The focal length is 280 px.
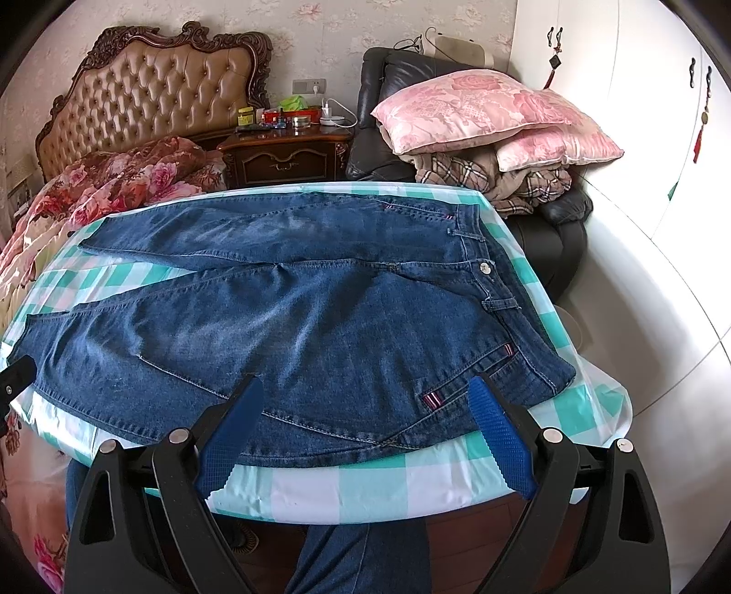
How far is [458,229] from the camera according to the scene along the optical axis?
1.398 feet

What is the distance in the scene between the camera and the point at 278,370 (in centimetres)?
26.9

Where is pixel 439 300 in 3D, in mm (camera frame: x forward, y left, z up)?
(326, -84, 4)

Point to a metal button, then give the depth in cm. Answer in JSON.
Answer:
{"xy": [485, 268], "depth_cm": 36.4}

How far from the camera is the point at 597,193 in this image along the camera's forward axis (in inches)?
28.83

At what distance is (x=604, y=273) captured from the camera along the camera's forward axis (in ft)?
2.496

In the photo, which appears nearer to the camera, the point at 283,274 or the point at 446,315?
the point at 446,315

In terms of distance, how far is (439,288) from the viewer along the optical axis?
0.336 m

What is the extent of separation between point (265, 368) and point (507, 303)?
292 mm

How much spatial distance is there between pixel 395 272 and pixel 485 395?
0.277 m

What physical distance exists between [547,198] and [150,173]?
1.502 metres

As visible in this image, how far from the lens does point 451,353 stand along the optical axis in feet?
0.930

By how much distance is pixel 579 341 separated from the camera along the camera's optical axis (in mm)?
869

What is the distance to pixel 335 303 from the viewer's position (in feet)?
1.050

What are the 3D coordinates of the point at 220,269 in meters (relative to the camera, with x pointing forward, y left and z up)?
(0.366, 0.211, 0.050)

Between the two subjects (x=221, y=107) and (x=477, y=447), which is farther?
(x=221, y=107)

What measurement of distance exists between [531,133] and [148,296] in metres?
1.030

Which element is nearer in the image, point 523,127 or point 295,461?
point 295,461
